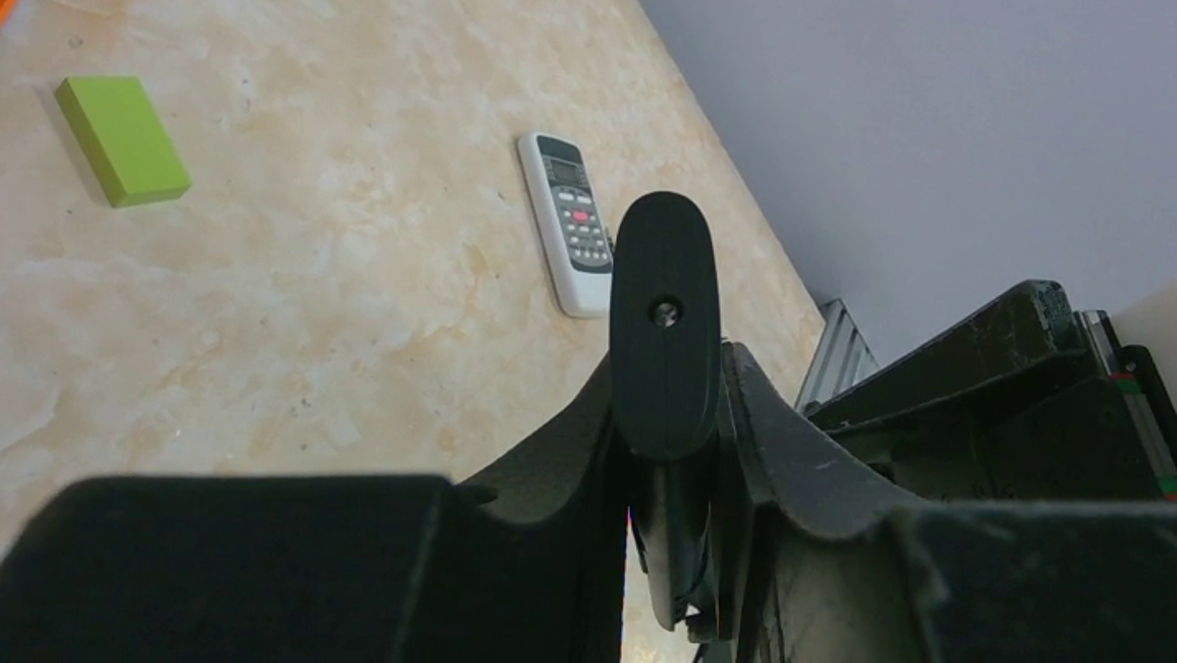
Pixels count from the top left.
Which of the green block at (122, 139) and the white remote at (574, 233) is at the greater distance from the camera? white remote
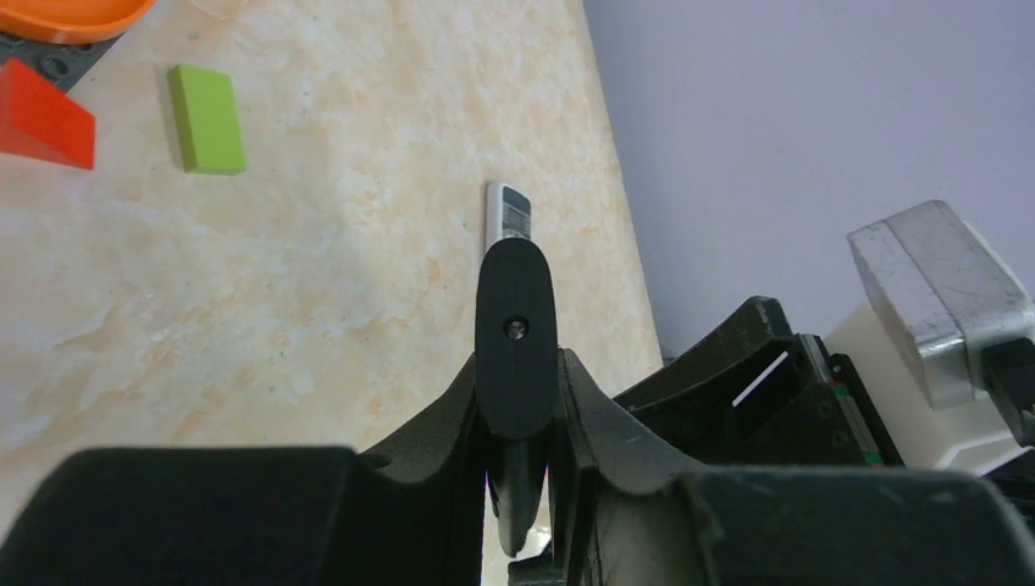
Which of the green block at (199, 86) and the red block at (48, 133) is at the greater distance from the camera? green block
